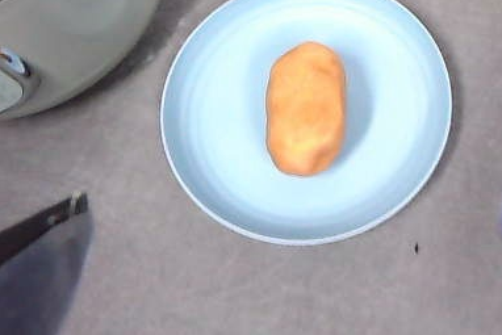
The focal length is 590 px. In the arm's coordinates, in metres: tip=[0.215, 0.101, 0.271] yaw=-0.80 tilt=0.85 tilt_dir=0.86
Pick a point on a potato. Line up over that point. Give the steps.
Potato: pixel (308, 108)
Where the gripper would land: (343, 332)
Error right in the image ~ -0.016 m
Error up in the image ~ 0.121 m
Image right, in the arm's axes = (cos(yaw), sin(yaw)) = (cos(-0.80), sin(-0.80)) = (0.697, -0.717)
Image up, in the arm's axes = (-sin(yaw), cos(yaw)) = (0.717, 0.697)
Move = error right * image right + error up * image up = -0.016 * (0.697, -0.717) + 0.121 * (0.717, 0.697) = (0.076, 0.096) m
Goal = tip + move = (0.215, 0.101) + (0.076, 0.096) = (0.291, 0.197) m
Length of the move = sqrt(0.076**2 + 0.096**2) = 0.122 m
Lined up before the move (within 0.02 m)? 0.122 >= 0.02, so no
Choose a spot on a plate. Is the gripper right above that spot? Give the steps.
Plate: pixel (397, 58)
Where the gripper would land: (343, 332)
Error right in the image ~ 0.045 m
Error up in the image ~ 0.181 m
Image right, in the arm's axes = (cos(yaw), sin(yaw)) = (cos(-0.80), sin(-0.80)) = (0.697, -0.717)
Image up, in the arm's axes = (-sin(yaw), cos(yaw)) = (0.717, 0.697)
Move = error right * image right + error up * image up = 0.045 * (0.697, -0.717) + 0.181 * (0.717, 0.697) = (0.161, 0.094) m
Goal = tip + move = (0.215, 0.101) + (0.161, 0.094) = (0.376, 0.195) m
Length of the move = sqrt(0.161**2 + 0.094**2) = 0.186 m
Lined up (within 0.02 m)? 0.186 >= 0.02, so no
